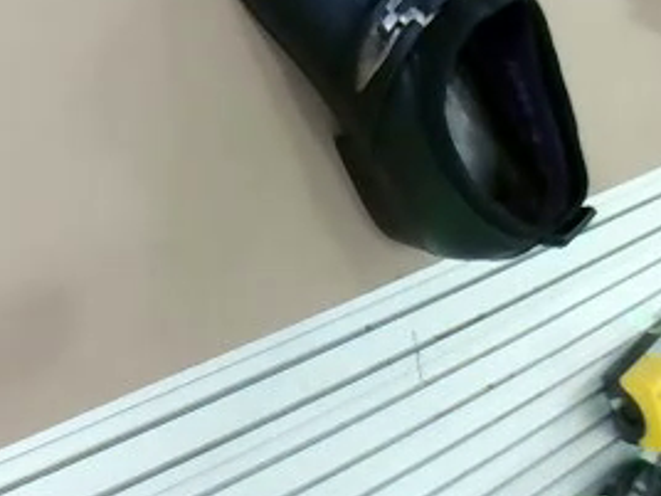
Q1. what is distance of pixel [346, 206] to the camera
A1. 423 millimeters

Q2. Please compute the straight-line distance between pixel [630, 25] and the slotted metal panel at pixel [321, 455].
A2. 350 millimeters

Q3. I'd like the distance from the camera to the slotted metal panel at pixel [321, 455].
A3. 605 millimeters

Q4. What distance is pixel [183, 40] from the camera at?
A4. 365 millimeters

Q5. farther from camera: pixel [603, 378] or pixel [312, 60]?
A5. pixel [603, 378]

Q6. Measure the straight-line distance from pixel [183, 40] to pixel [346, 206].
A6. 112 millimeters

Q7. Where along the depth axis is pixel [208, 435], counting from the camera?
A7. 553 millimeters

